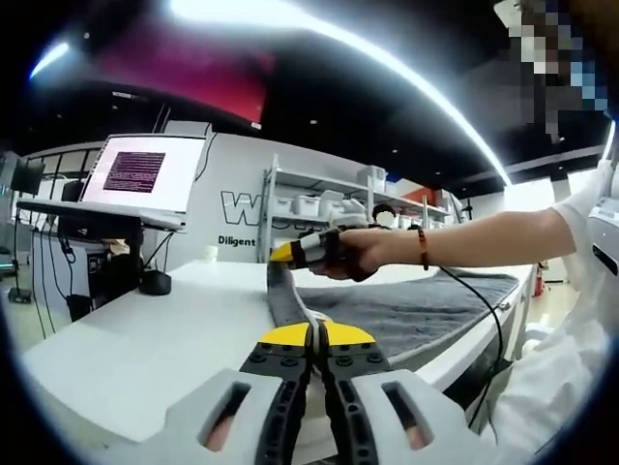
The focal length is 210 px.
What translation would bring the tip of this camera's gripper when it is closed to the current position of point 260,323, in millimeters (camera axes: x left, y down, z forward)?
(58, 56, 91)

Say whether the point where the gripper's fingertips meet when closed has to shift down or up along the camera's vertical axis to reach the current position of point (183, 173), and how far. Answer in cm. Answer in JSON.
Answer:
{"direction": "up", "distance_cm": 18.2}

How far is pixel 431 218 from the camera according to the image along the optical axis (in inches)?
157.50

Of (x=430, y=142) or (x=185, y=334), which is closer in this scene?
(x=185, y=334)

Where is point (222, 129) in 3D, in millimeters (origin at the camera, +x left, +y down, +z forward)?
(1359, -1544, 2614)

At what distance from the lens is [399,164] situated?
12.225 ft

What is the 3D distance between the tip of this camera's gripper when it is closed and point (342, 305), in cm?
19.7

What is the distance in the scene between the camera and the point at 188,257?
2.310m

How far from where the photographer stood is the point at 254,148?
114.52 inches

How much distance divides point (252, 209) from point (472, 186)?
5325 mm

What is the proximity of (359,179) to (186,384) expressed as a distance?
3.611 m

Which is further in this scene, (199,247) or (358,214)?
(199,247)

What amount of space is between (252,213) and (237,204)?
260mm

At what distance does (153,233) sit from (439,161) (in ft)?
16.382

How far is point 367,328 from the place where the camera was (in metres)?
0.202

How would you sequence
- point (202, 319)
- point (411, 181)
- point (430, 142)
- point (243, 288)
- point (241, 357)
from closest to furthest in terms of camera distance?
point (241, 357) → point (202, 319) → point (243, 288) → point (430, 142) → point (411, 181)

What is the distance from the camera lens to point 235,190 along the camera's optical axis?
2747 millimetres

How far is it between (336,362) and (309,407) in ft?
0.159

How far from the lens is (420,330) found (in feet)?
0.585

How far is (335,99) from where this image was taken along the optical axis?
2269mm

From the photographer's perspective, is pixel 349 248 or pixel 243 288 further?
pixel 243 288

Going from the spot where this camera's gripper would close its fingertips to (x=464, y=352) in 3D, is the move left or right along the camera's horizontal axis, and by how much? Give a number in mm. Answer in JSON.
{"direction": "right", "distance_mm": 140}

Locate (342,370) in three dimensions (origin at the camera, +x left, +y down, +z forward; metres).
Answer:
(-0.011, 0.052, 0.063)

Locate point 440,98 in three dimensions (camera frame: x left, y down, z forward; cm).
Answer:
(-144.0, -149.5, 159.9)

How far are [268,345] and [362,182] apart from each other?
3.467 metres

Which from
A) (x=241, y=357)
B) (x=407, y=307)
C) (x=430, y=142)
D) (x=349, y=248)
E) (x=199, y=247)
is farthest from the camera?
(x=430, y=142)

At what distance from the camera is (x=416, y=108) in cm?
224.9
